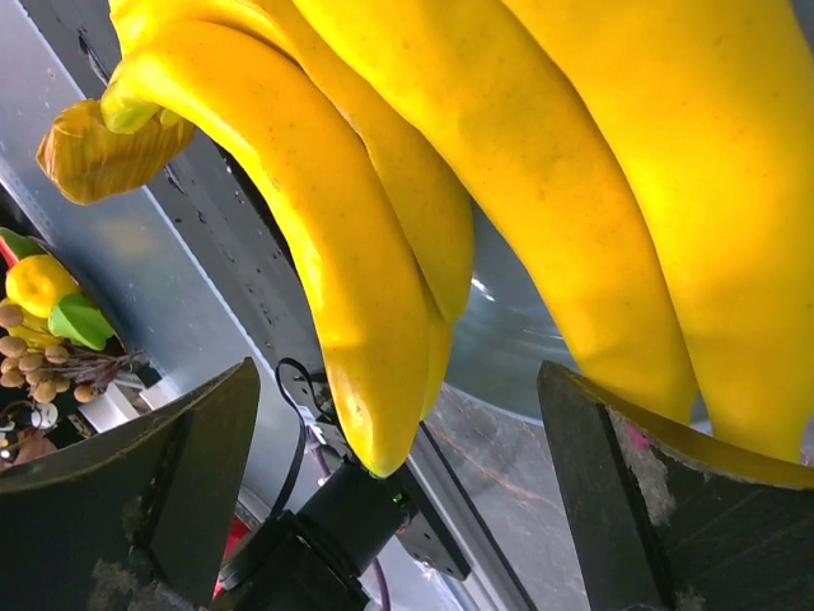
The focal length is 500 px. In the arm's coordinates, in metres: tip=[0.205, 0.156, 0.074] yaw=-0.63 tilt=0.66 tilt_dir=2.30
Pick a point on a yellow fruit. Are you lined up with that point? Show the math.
Yellow fruit: at (455, 64)
Spot straight below the gripper: (398, 376)
Gap right in the picture ~ 0.008 m
Gap up in the picture ~ 0.086 m
Picture right, in the arm's axes = (cos(yaw), sin(yaw)) = (cos(-0.63), sin(-0.63)) = (0.808, -0.589)
Picture up, in the arm's axes = (-sin(yaw), cos(yaw)) = (0.589, 0.808)
Move = gap right * picture right + gap up * picture up = 0.008 * (0.808, -0.589) + 0.086 * (0.589, 0.808) = (0.057, 0.065) m
New position = tip + move = (0.205, 0.156) + (0.057, 0.065) = (0.262, 0.221) m
Distance to move = sqrt(0.057**2 + 0.065**2) = 0.086 m
Lined up (within 0.02 m)? 0.086 >= 0.02, so no
